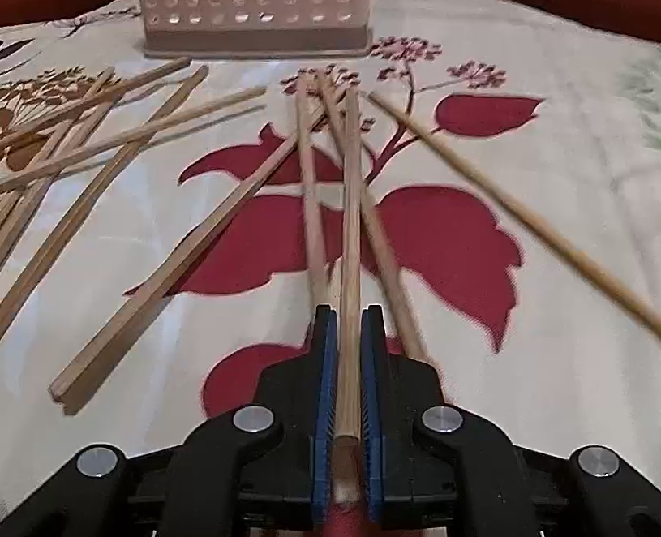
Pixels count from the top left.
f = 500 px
The camera sees the red flower at (263, 236) at a depth of 21.3 centimetres.
A string stretched from the desk at (633, 129) to the red flower at (263, 236) would measure 24.5 centimetres.
The estimated depth of the desk at (633, 129) from the camera is 27.5 centimetres.
The spot at (590, 345) lies at roughly 16.6 centimetres from the camera.
